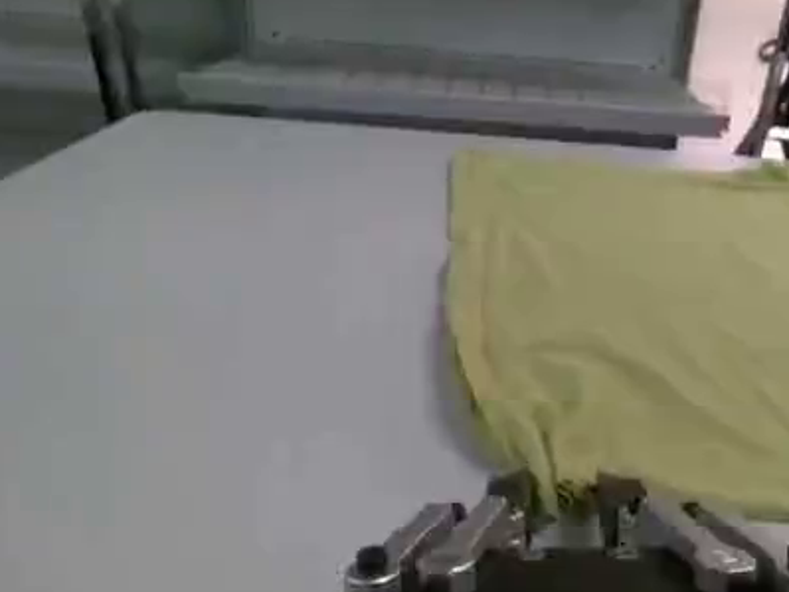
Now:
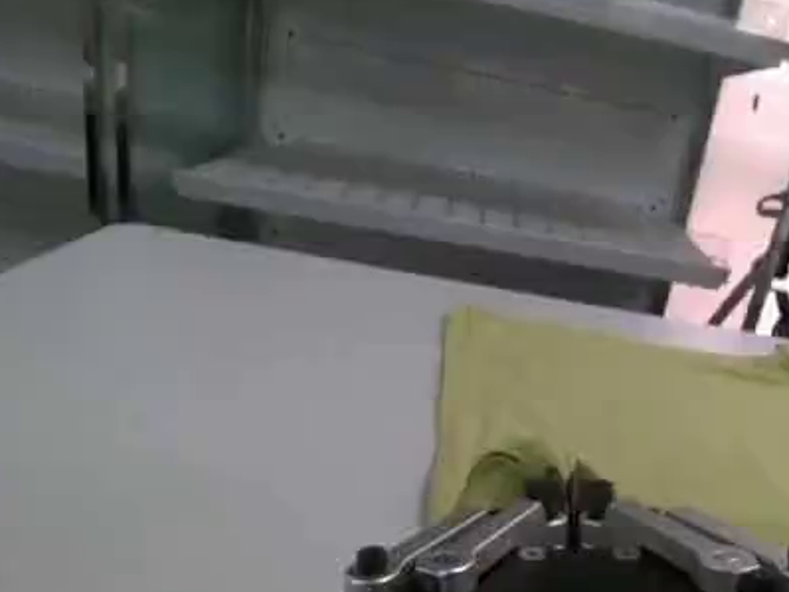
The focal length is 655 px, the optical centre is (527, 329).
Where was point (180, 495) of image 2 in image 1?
[250, 285]
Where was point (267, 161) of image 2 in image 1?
[266, 60]
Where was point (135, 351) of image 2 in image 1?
[187, 199]
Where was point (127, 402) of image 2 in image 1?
[191, 232]
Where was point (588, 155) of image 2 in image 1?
[582, 19]
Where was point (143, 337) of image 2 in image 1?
[191, 190]
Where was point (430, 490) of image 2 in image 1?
[450, 273]
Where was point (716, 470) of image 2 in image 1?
[698, 250]
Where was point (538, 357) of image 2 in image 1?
[538, 183]
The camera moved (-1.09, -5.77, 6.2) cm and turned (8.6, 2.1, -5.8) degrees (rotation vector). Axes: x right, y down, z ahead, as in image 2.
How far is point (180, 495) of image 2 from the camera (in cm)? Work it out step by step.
In image 1: (250, 285)
Lens distortion: small
With the camera's turn undone = (250, 285) rotated by (-8.6, -2.1, 5.8) degrees = (223, 354)
Parallax in y = 354 − 495 = -141 px
Pixels from centre = 354 − 329 = 25 px
Depth = (focal length × move down − pixels from centre × move ahead) ÷ parallax = (655 × (-5.77) − 25 × 6.2) ÷ (-141) = (-3779.35 − 155) ÷ (-141) = -3934.35 ÷ (-141) = 27.9 cm
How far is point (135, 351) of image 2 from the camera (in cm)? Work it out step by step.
In image 1: (187, 199)
Lens distortion: small
With the camera's turn undone = (187, 199) rotated by (-8.6, -2.1, 5.8) degrees = (174, 263)
Parallax in y = 263 − 351 = -88 px
Pixels from centre = 263 − 329 = -66 px
Depth = (focal length × move down − pixels from centre × move ahead) ÷ parallax = (655 × (-5.77) − (-66) × 6.2) ÷ (-88) = (-3779.35 − (-409.2)) ÷ (-88) = -3370.15 ÷ (-88) = 38.3 cm
